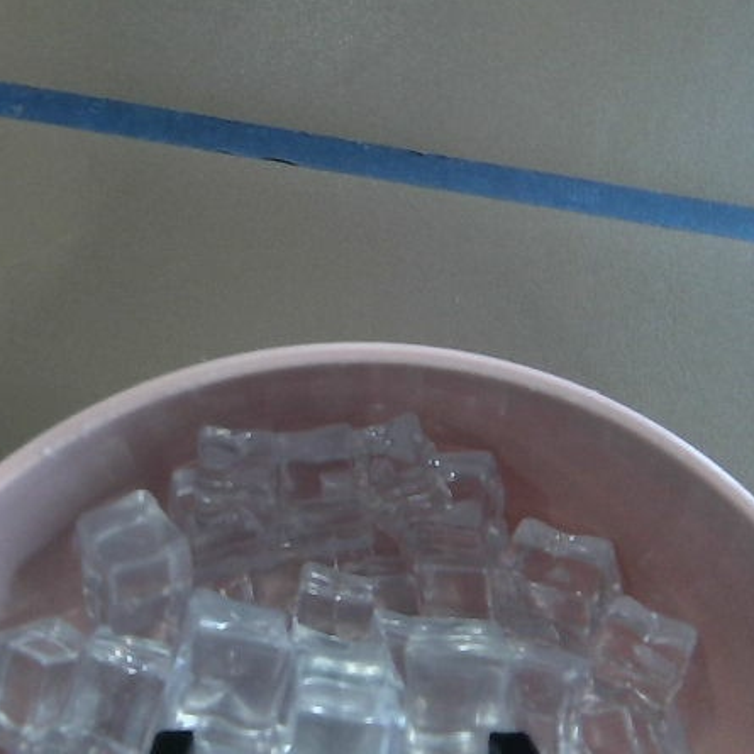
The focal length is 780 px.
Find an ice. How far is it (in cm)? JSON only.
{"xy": [133, 551], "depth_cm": 18.4}
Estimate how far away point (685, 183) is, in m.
0.237
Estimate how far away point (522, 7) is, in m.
0.235
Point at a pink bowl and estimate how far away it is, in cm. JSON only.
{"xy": [588, 466], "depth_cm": 16.1}
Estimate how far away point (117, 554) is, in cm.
18.4
